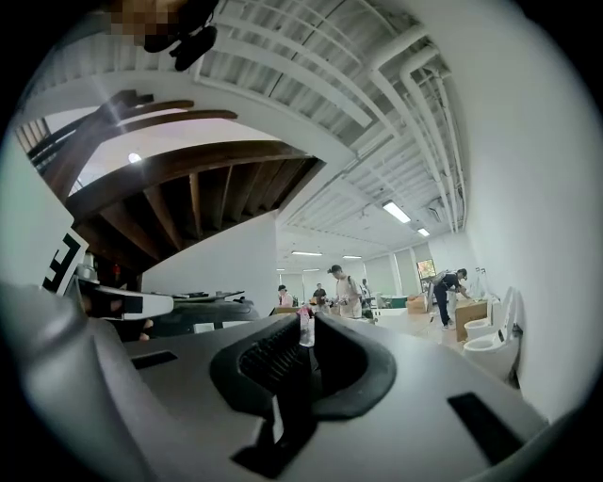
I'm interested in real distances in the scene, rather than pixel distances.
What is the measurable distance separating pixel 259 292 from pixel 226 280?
1.722 ft

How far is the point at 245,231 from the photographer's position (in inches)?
83.65

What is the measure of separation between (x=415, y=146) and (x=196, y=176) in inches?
97.75

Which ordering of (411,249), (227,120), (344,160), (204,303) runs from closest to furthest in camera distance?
1. (204,303)
2. (227,120)
3. (344,160)
4. (411,249)

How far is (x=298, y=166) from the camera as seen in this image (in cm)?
152.9

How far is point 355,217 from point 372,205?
0.866 m

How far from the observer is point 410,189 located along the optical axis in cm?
232.0

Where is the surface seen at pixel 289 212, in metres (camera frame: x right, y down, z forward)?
(-0.258, -0.516, 2.443)

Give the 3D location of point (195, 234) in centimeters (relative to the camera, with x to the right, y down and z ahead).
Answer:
(-137.5, -8.9, 154.3)

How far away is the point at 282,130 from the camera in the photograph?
42.27 inches

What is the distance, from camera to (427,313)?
3624mm

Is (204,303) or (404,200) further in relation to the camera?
(404,200)

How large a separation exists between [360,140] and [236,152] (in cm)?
119.5

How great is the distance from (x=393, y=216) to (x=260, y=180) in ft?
9.573

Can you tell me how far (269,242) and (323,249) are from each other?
10.419 feet

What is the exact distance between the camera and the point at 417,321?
3178 millimetres

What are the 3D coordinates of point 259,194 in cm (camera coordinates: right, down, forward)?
(-57.2, -60.6, 172.1)

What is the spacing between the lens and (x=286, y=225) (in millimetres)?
3414

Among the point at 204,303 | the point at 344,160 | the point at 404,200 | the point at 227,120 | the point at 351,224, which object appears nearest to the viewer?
the point at 204,303

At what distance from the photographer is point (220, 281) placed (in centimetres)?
174.5

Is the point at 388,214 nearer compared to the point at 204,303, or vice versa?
the point at 204,303

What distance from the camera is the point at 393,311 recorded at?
3.152 meters

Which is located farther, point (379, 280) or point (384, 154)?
point (379, 280)
